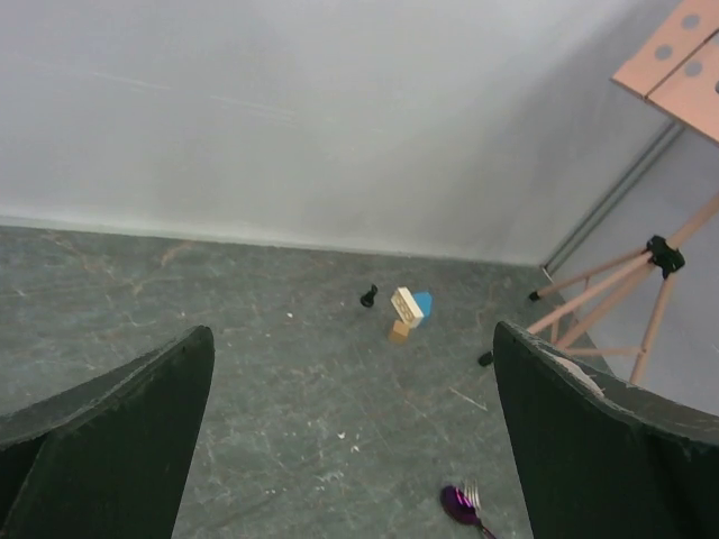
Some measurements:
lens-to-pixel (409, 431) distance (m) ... 0.68
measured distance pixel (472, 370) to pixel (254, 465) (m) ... 0.40
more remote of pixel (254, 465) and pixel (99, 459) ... pixel (254, 465)
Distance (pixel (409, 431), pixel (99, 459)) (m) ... 0.64
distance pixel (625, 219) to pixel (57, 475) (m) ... 1.10
